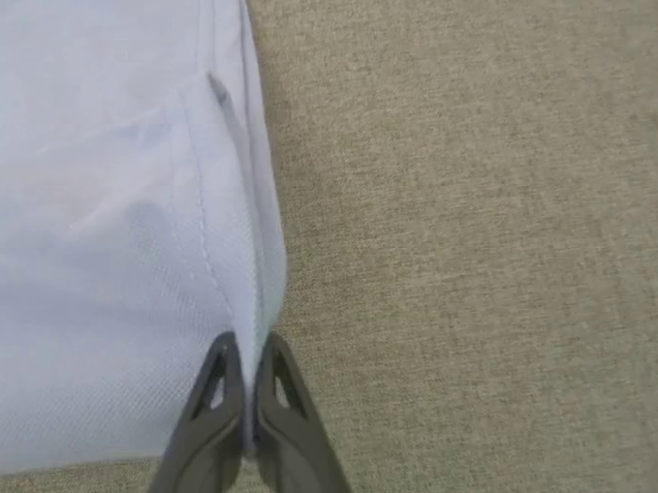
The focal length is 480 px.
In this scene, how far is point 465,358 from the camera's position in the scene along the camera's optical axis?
0.168 meters

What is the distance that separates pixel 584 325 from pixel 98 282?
0.167 meters

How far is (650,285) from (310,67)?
0.151 metres

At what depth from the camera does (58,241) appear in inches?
6.09

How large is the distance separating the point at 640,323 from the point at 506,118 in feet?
0.290

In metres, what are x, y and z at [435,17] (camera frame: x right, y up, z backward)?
(0.044, 0.097, -0.221)

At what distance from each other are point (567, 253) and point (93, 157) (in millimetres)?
176

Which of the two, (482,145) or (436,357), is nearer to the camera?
(436,357)

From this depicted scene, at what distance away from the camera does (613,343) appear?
176 millimetres

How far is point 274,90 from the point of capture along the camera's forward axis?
0.200 m

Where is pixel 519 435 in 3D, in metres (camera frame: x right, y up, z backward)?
(0.062, -0.062, -0.163)

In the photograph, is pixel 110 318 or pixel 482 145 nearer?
pixel 110 318

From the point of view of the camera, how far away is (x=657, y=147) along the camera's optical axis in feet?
0.672

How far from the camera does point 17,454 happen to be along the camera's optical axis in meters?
0.143

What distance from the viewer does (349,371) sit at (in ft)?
0.536

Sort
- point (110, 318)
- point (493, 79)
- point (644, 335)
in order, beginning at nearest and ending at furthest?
1. point (110, 318)
2. point (644, 335)
3. point (493, 79)

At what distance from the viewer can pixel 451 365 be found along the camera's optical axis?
167mm

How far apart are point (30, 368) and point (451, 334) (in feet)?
0.475

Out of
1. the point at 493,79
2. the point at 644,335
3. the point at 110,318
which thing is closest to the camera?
the point at 110,318

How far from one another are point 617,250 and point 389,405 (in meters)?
0.100

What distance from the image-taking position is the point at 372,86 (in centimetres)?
20.4

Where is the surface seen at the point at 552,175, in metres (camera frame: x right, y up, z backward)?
(0.082, 0.026, -0.195)
